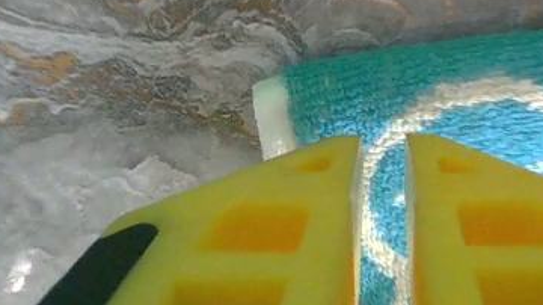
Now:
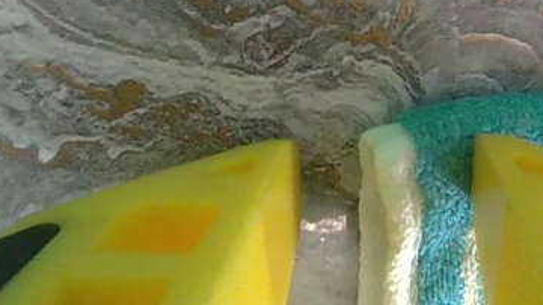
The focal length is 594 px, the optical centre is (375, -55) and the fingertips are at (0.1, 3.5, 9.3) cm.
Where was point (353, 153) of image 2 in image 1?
[251, 101]
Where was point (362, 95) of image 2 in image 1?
[253, 52]
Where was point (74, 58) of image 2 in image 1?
[17, 37]
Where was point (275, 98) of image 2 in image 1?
[180, 59]
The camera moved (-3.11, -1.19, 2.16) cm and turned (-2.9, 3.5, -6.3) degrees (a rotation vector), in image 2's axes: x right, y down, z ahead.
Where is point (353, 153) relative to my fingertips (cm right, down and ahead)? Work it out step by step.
In image 1: (251, 101)
Lens distortion: small
Corrected for the turn = (251, 101) rotated by (2.9, -3.5, 6.3) degrees = (199, 55)
Shift in x = 199 − 353 = -154 px
Pixels from centre = 199 − 375 = -176 px
Depth = (focal length × move right − pixels from centre × move ahead) ÷ shift = (594 × (-3.11) − (-176) × 2.16) ÷ (-154) = (-1847.34 − (-380.16)) ÷ (-154) = -1467.18 ÷ (-154) = 9.5 cm
Right of the camera = (x − centre x) × depth ÷ focal length = (353 − 375) × 9.5 ÷ 594 = -0.4 cm
Down from the camera = (y − centre y) × depth ÷ focal length = (153 − (-55)) × 9.5 ÷ 594 = 3.3 cm
Offset = (right, down, depth) − fingertips = (-0.4, 3.3, 9.5) − (0.1, 3.5, 9.3) = (-0.5, -0.2, 0.2) cm
Between the fingers? yes
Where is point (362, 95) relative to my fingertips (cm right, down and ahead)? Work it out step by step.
In image 1: (253, 52)
Lens distortion: small
Corrected for the turn = (253, 52) rotated by (2.9, -3.5, 6.3) degrees = (206, 7)
Shift in x = 206 − 362 = -156 px
Pixels from centre = 206 − 375 = -169 px
Depth = (focal length × move right − pixels from centre × move ahead) ÷ shift = (594 × (-3.11) − (-169) × 2.16) ÷ (-156) = (-1847.34 − (-365.04)) ÷ (-156) = -1482.3 ÷ (-156) = 9.5 cm
Right of the camera = (x − centre x) × depth ÷ focal length = (362 − 375) × 9.5 ÷ 594 = -0.2 cm
Down from the camera = (y − centre y) × depth ÷ focal length = (95 − (-55)) × 9.5 ÷ 594 = 2.4 cm
Offset = (right, down, depth) − fingertips = (-0.2, 2.4, 9.5) − (0.1, 3.5, 9.3) = (-0.3, -1.1, 0.2) cm
Between the fingers? maybe
